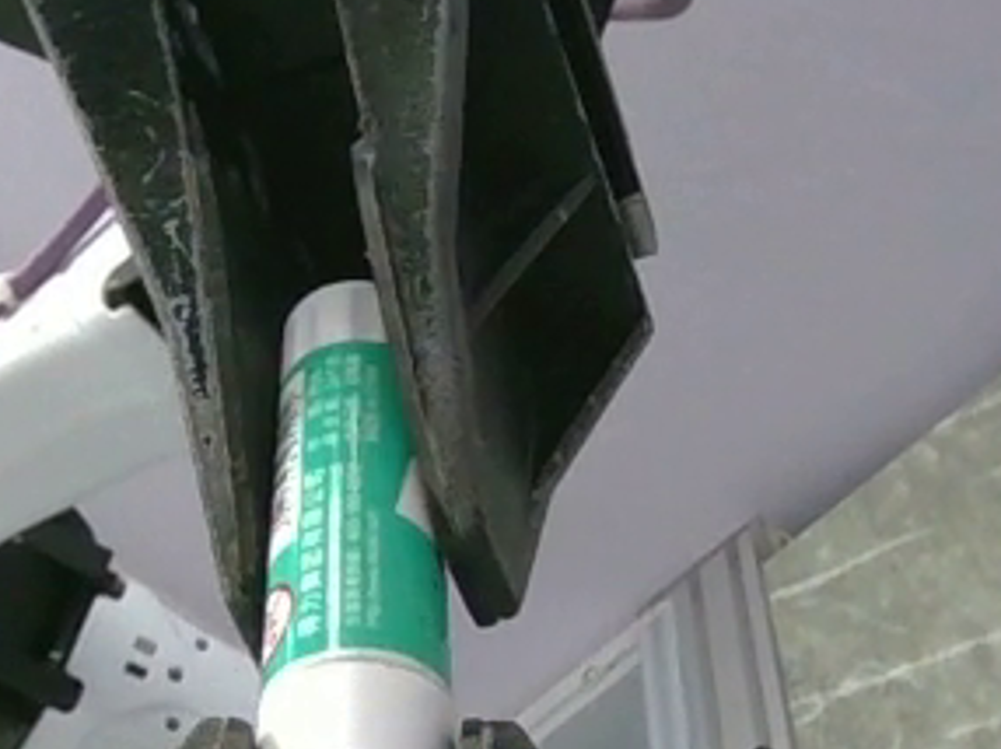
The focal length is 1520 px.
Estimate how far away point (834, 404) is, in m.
0.805
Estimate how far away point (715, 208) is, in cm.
73.8
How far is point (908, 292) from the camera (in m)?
0.760
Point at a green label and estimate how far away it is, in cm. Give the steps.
Position in the image: (355, 568)
Edges: (274, 509), (428, 509)
Apparent size = 428 − 274 = 154 px
Actual size ≈ 1.7 cm
Distance = focal length × actual size / apparent size = 1520 × 1.7 / 154 = 16.8 cm
